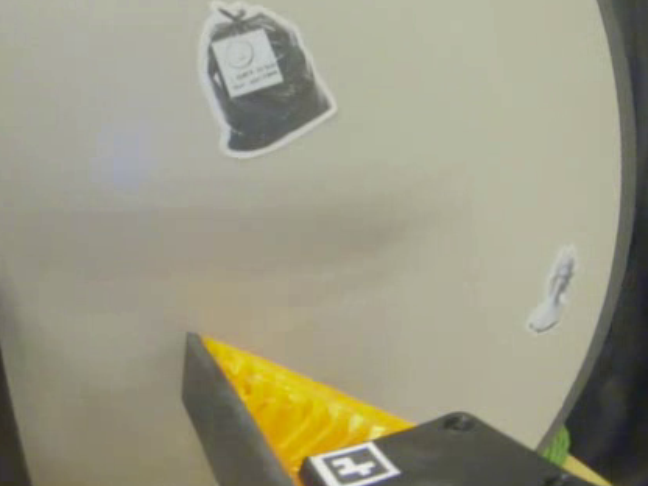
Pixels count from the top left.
Which one is closer up, pixel (203, 52) or pixel (354, 452)?
=> Pixel (354, 452).
depth of pixel (457, 295)
Report lengths in meters.
=> ~0.188 m.
how far away is pixel (27, 192) from the camera in this shot
Report lengths in meters.
=> ~0.122 m.
